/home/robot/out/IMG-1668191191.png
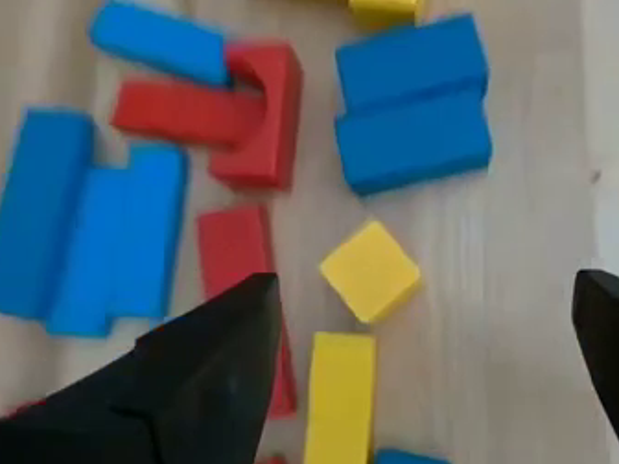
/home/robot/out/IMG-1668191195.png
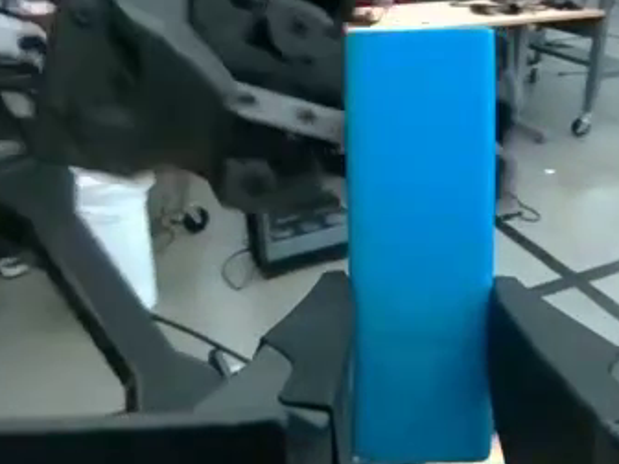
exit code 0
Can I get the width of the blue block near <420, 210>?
2.2 cm
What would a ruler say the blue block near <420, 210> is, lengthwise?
6.9 cm
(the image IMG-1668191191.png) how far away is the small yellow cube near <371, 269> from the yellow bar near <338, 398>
5.4 cm
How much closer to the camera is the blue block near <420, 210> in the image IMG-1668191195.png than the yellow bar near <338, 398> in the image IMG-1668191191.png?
14.3 cm
